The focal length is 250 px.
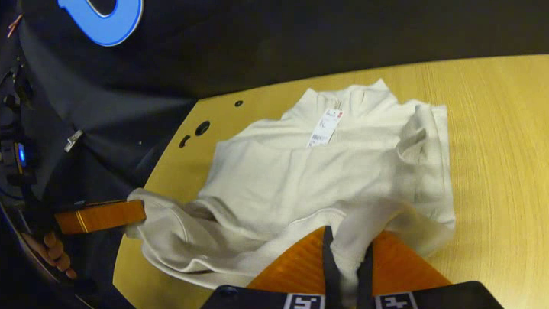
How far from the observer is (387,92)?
0.384 meters

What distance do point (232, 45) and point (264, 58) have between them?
77 mm

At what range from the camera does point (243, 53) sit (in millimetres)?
473

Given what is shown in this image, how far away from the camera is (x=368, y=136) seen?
35.0cm

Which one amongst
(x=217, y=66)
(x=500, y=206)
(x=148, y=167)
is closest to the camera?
(x=500, y=206)

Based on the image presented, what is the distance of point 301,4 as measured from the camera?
314 mm

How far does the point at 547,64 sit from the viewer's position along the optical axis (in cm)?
20.1

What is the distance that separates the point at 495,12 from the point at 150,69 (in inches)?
31.42

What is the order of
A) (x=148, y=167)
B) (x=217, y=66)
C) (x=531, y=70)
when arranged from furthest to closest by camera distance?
(x=148, y=167), (x=217, y=66), (x=531, y=70)

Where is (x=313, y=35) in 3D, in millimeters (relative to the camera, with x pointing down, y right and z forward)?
(-237, 59, 383)

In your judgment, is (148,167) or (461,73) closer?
(461,73)

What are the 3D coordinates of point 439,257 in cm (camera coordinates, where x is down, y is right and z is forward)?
(14.0, 16.8, 20.5)

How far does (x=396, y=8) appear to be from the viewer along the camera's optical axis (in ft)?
0.885

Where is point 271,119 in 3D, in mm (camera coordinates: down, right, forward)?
(-85, -8, 532)

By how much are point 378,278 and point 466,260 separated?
200 millimetres

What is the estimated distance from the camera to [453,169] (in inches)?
9.84

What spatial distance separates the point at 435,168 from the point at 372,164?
0.094 meters

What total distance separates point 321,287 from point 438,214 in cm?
21.8

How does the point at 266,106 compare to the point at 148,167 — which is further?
the point at 148,167

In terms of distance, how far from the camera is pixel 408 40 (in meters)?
0.332

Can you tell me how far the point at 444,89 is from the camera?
322 millimetres

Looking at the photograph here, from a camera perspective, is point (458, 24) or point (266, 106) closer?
point (458, 24)

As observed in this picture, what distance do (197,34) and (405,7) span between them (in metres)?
0.393
